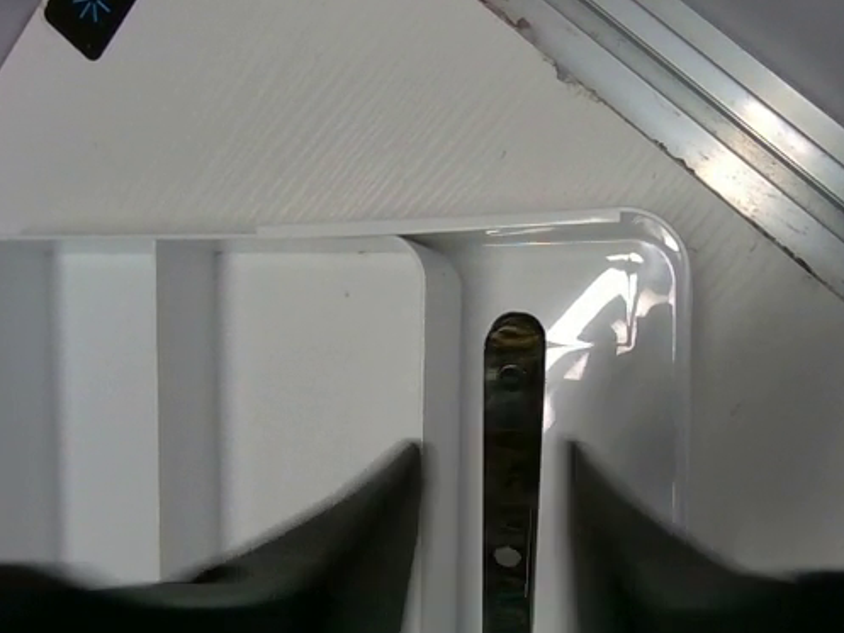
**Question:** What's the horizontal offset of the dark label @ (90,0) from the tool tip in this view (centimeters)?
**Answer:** 17.2 centimeters to the left.

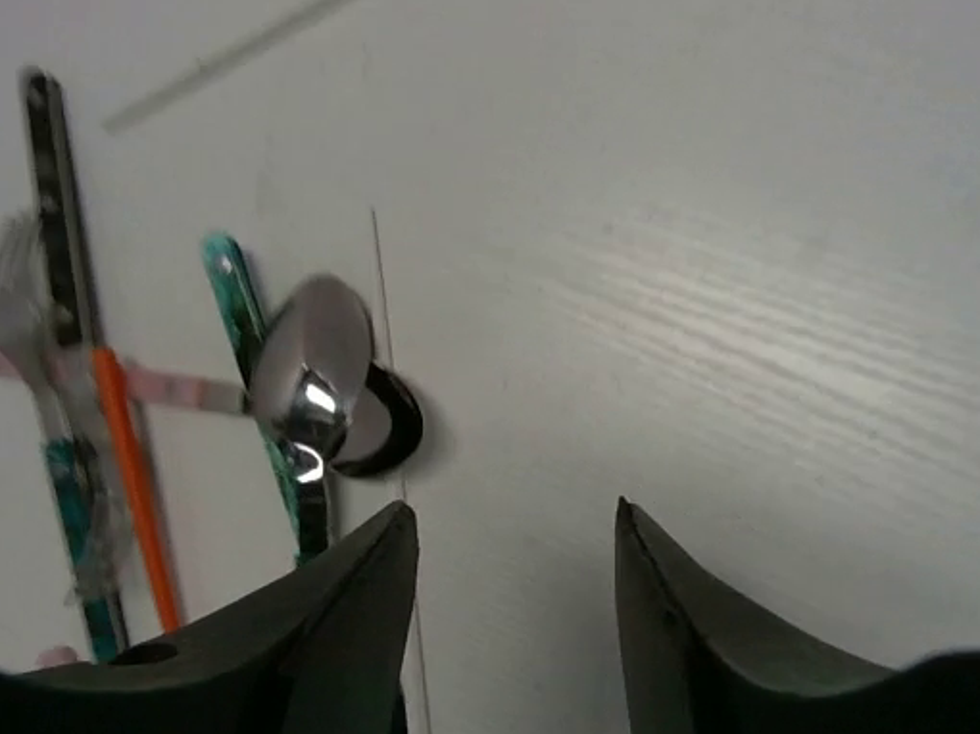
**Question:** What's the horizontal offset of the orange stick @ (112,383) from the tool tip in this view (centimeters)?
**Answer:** 15.8 centimeters to the left.

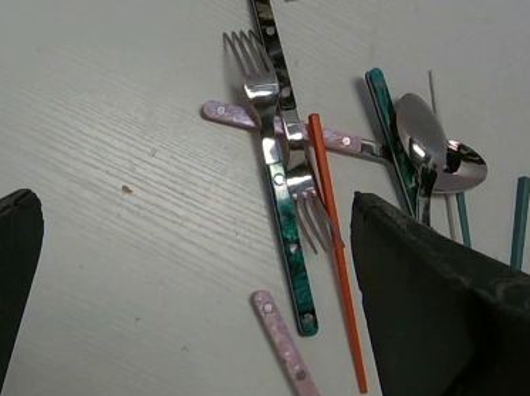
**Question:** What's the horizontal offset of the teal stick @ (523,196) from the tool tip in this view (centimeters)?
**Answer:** 24.5 centimeters to the right.

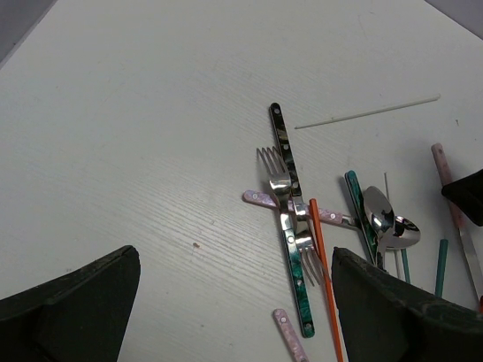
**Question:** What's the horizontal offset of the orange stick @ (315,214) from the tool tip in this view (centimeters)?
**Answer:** 8.0 centimeters to the right.

